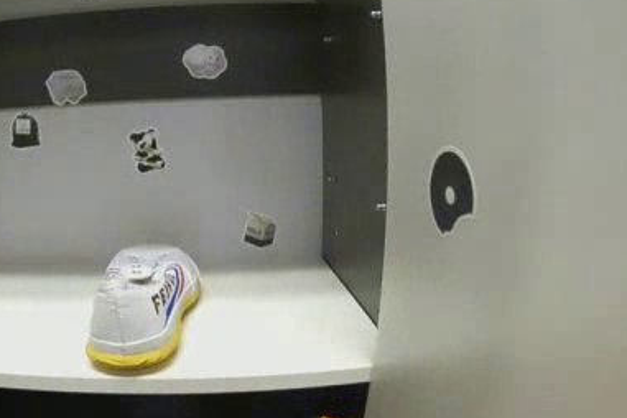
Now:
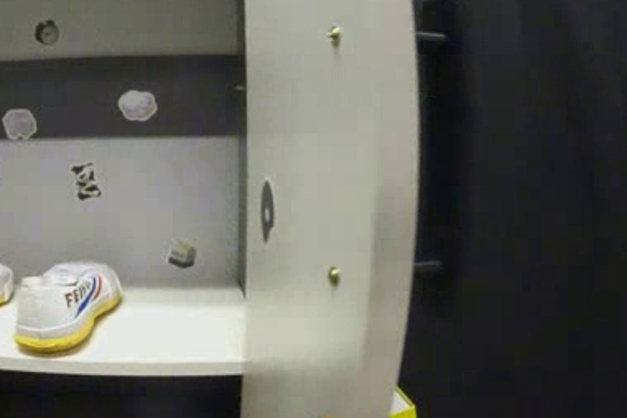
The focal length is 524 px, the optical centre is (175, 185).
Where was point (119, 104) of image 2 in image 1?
[183, 60]
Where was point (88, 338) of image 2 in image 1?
[177, 348]
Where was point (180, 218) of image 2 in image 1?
[256, 188]
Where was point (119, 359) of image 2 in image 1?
[213, 372]
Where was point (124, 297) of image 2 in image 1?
[203, 288]
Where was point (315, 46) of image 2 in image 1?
out of view
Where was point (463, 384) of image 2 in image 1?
hidden
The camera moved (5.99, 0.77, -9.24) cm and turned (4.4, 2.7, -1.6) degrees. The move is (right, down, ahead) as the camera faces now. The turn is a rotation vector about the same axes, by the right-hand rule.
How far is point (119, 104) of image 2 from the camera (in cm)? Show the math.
Match in image 1: (183, 60)
Lens distortion: too large to triangulate
Estimated depth ≈ 69.9 cm
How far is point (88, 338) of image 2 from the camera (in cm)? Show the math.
Match in image 1: (177, 348)
Lens distortion: too large to triangulate
Estimated depth ≈ 48.3 cm
